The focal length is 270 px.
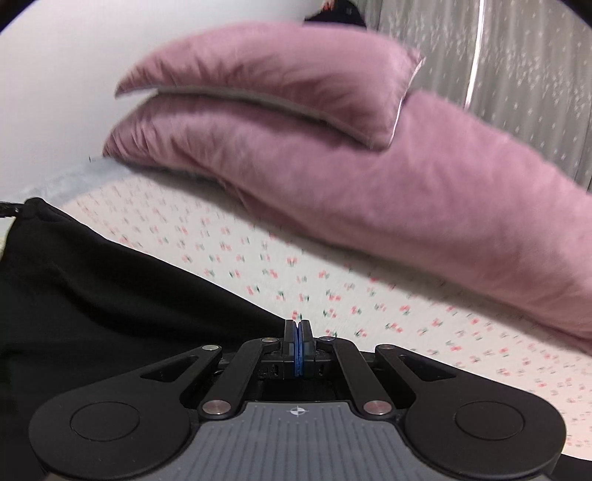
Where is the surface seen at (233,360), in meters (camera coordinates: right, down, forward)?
(-0.020, 0.031, 0.078)

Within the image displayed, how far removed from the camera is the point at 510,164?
304 mm

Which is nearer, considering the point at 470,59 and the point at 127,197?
the point at 127,197

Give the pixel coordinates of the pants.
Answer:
(93,296)

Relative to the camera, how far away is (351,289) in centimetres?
32.2

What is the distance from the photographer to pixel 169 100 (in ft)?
1.51

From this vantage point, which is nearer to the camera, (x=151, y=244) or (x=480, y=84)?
(x=151, y=244)

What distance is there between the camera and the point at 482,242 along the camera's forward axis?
0.928 feet

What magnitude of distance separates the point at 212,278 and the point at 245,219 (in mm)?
145

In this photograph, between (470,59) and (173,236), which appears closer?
(173,236)

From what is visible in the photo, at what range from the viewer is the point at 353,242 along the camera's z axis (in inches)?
14.05

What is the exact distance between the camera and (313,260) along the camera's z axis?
1.176 ft

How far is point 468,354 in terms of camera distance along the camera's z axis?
0.25 metres

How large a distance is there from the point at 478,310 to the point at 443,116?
1.142 feet

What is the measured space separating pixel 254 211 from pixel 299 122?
158 mm

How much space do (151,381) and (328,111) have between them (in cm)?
38.0

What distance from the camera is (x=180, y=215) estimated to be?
403mm

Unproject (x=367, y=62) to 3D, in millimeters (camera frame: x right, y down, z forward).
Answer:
(104, -302, 332)
